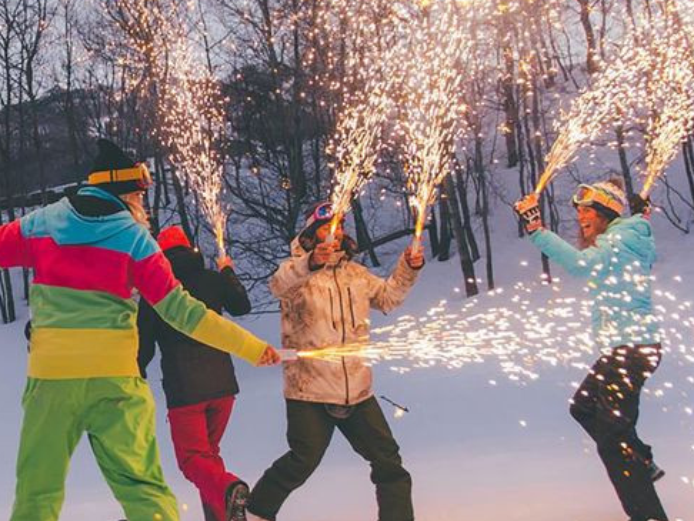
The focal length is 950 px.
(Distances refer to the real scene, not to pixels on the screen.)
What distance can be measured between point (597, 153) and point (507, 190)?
2.49m

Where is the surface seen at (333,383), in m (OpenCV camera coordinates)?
(-0.08, 0.75, 5.76)

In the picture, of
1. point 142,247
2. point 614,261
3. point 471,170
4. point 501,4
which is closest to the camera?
point 142,247

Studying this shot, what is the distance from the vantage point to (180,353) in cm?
581

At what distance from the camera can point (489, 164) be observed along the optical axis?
26281mm

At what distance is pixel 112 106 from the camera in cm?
2714

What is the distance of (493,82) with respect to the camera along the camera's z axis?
2525 cm

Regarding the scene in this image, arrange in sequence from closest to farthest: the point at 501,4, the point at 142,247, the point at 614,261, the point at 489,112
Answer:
the point at 142,247
the point at 614,261
the point at 501,4
the point at 489,112

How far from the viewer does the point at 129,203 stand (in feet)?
14.2

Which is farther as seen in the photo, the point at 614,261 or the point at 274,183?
the point at 274,183

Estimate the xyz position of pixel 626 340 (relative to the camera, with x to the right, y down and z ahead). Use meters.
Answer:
(1.64, 0.47, 5.60)

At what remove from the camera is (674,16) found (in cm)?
2073

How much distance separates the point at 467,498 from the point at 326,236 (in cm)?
226

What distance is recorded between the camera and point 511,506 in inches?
249

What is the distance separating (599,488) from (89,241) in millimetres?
4285

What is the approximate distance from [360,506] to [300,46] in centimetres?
1493

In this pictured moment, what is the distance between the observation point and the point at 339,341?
19.3 ft

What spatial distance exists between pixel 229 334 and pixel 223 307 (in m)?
2.20

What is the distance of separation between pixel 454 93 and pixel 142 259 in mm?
15188

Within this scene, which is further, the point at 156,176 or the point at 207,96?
the point at 156,176

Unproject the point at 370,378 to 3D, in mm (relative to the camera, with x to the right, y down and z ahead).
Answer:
(149, 749, 5992)

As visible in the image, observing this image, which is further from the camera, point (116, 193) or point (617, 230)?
point (617, 230)

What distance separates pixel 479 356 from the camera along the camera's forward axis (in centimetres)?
1493
